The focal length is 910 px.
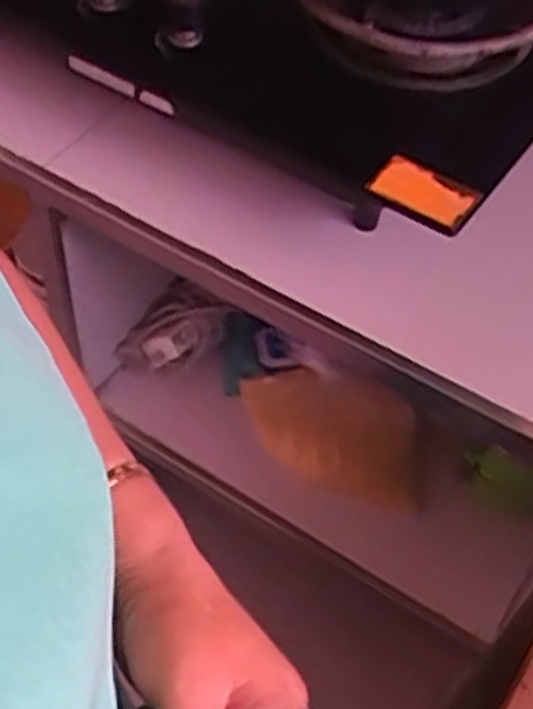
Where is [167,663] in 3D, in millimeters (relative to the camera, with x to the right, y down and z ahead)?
(-37, 116, 331)

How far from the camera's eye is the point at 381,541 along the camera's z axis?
3.419 ft

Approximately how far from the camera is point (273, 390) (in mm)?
1149

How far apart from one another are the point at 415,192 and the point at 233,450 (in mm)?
491

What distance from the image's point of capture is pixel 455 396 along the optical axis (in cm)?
74.0

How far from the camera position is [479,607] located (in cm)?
100.4

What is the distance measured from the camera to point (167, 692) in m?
0.33

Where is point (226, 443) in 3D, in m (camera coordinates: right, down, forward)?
(-0.053, 0.117, 1.160)

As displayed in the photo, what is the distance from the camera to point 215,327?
1198 mm

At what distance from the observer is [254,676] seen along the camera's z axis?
339 millimetres

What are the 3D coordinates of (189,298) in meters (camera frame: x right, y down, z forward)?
(-0.105, -0.072, 1.221)

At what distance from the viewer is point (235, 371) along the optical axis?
46.19 inches

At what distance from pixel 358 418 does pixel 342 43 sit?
44.8 cm

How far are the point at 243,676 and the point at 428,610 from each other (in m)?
0.71

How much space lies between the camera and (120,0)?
0.89 meters
